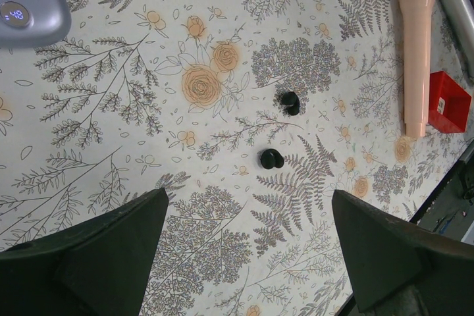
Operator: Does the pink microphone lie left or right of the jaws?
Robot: Right.
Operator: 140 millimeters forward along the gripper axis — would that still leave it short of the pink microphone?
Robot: Yep.
